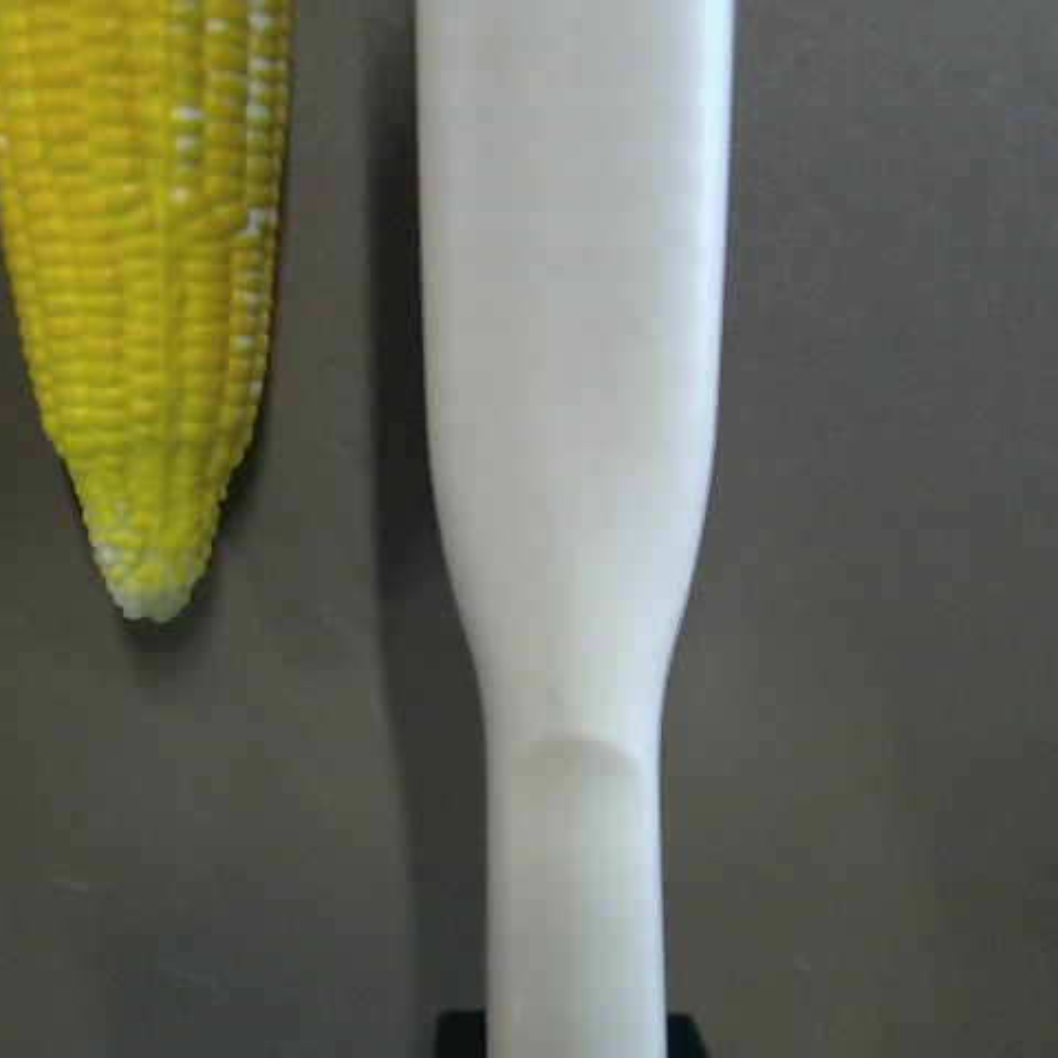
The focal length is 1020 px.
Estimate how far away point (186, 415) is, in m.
0.178
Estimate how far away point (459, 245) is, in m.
0.119
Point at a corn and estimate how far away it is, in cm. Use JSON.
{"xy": [135, 111], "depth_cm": 16.1}
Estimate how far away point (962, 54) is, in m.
0.191
